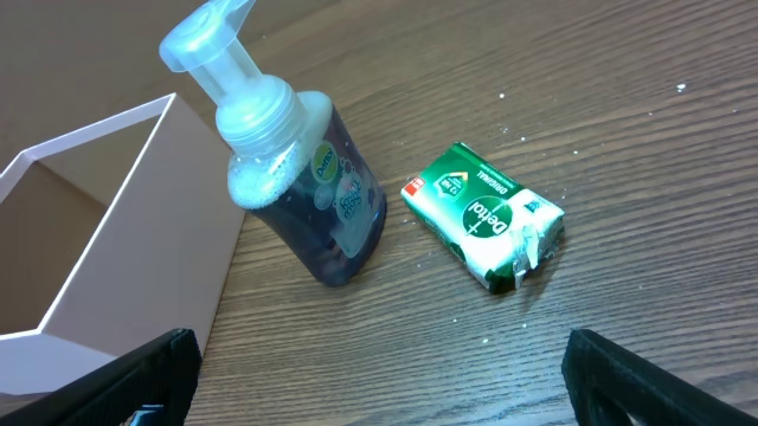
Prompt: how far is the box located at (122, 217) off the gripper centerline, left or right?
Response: Just about 0.14 m to the left.

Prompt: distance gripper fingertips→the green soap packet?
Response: Roughly 0.13 m.

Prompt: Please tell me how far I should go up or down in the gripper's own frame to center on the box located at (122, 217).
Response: It's 0.02 m down in the gripper's frame.

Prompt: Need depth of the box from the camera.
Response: Looks like 0.22 m.

